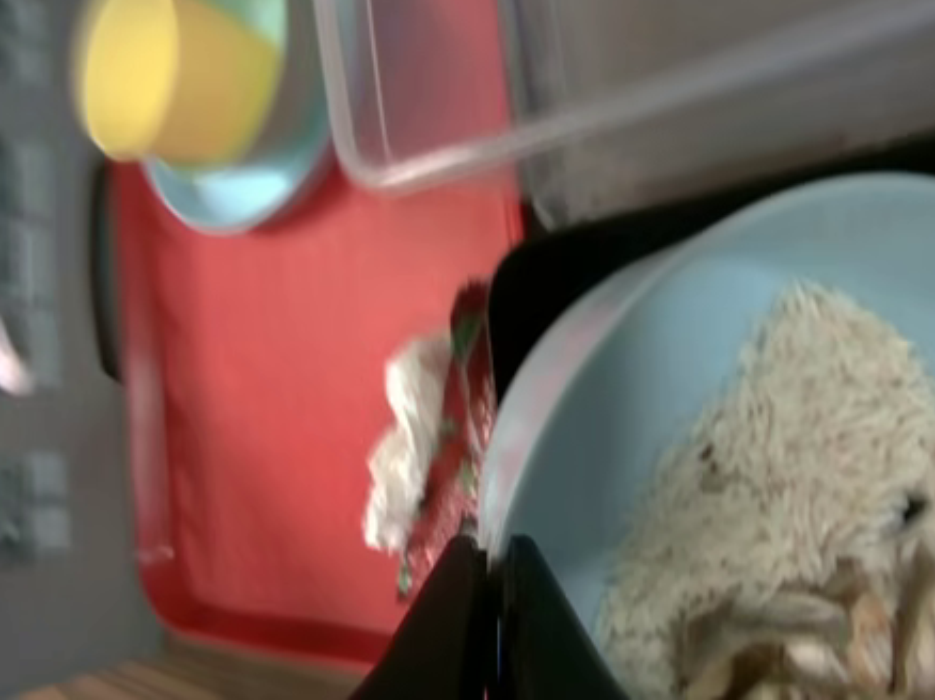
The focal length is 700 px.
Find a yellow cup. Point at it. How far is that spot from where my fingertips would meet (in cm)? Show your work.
Where the fingertips would meet: pixel (489, 567), depth ≈ 9.5 cm
Yellow cup: pixel (178, 69), depth ≈ 27.0 cm
Ahead = object depth − fingertip depth = 27.0 − 9.5 = 17.5 cm
Right of the fingertips ≈ -12.3 cm
Down from the fingertips ≈ -13.1 cm
Straight-line distance = √(ahead² + right² + down²) = √(17.5² + (-12.3)² + (-13.1)²) = 25.1 cm
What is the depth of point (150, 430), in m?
0.43
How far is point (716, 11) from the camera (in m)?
0.24
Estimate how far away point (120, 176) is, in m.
0.44
